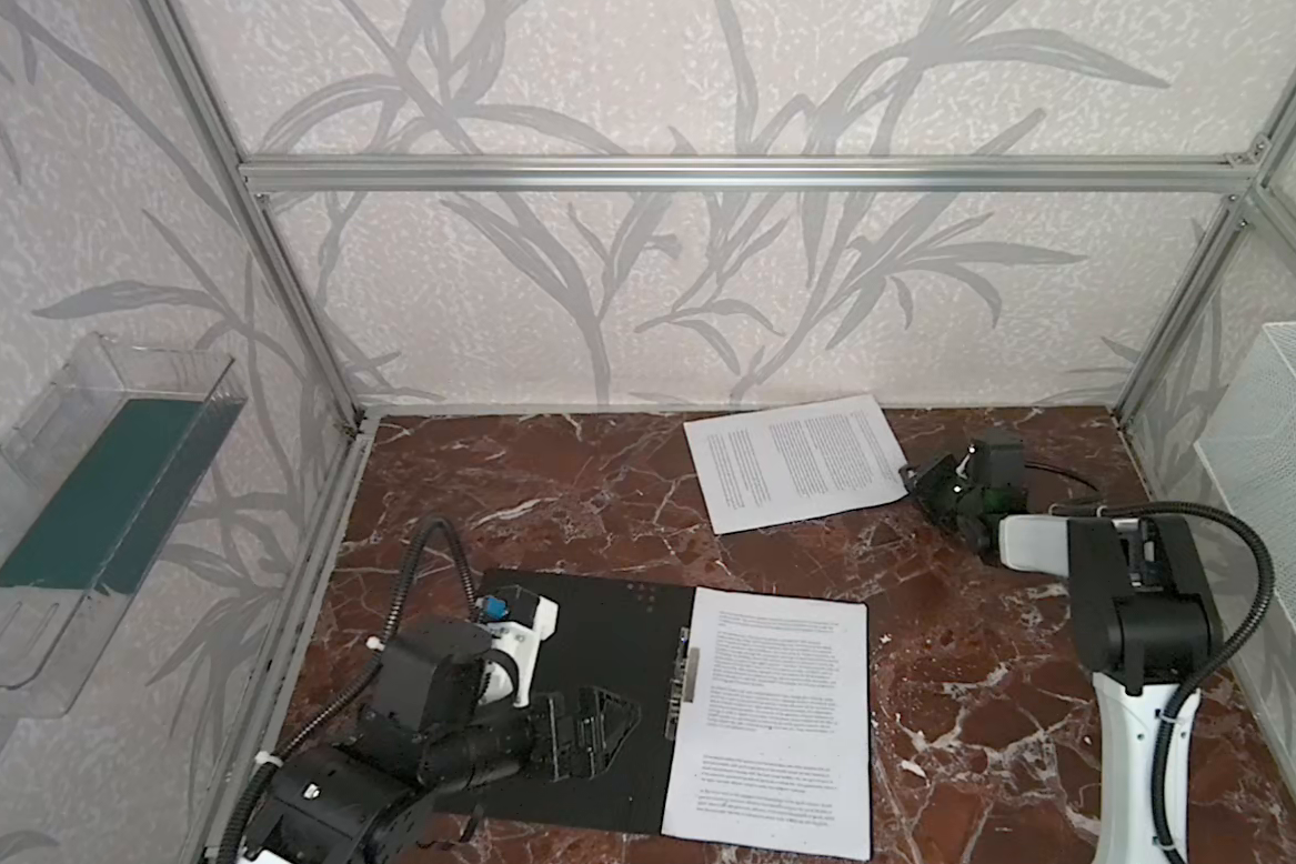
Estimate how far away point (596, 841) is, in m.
0.848
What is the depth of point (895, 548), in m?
1.090
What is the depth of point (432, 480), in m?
1.160
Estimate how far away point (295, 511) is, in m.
1.141
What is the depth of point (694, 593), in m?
1.021
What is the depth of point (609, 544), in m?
1.088
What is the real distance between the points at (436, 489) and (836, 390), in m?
0.608
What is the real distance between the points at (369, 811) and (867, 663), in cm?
62.7
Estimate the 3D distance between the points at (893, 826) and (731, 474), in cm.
50.6
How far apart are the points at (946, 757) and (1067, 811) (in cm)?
13.1
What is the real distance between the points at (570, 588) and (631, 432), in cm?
27.7
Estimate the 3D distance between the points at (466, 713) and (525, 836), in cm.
35.4
